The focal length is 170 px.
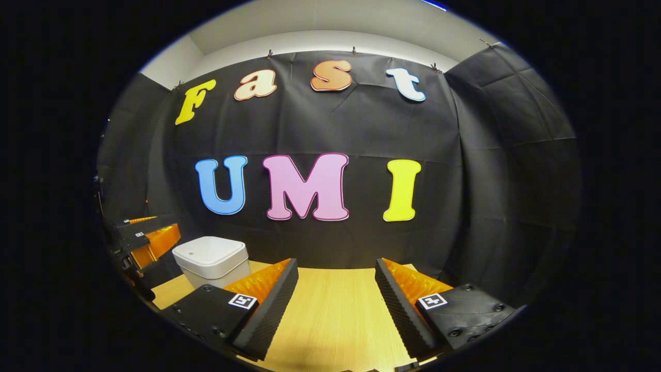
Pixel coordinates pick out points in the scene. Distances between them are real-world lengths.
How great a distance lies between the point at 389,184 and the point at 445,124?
1.561 feet

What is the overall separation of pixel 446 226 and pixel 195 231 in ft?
4.31

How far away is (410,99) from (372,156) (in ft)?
1.30

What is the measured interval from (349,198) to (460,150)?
0.65 metres

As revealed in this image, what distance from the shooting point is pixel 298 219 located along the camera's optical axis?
26.72 inches

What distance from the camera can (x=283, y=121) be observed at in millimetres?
608

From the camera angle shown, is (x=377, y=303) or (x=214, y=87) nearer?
(x=377, y=303)

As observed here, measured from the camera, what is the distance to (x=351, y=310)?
43.2cm

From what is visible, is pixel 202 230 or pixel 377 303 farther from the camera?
pixel 202 230

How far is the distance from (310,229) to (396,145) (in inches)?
21.39

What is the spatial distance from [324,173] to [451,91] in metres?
0.94

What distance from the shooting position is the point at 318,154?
2.029 ft

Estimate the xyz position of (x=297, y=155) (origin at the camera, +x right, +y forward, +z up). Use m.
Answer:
(-0.136, 0.621, 0.154)

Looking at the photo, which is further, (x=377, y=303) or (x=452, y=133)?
(x=452, y=133)

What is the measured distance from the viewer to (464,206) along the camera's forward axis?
25.83 inches

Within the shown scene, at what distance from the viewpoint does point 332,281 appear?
0.64 m

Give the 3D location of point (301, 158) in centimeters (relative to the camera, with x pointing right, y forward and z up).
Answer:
(-11.9, 62.2, 14.2)

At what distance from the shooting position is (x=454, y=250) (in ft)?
2.26

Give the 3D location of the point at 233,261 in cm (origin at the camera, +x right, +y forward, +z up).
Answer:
(-27.0, 35.1, -22.0)

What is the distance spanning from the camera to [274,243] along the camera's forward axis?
2.353 ft

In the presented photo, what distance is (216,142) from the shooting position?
2.014 feet
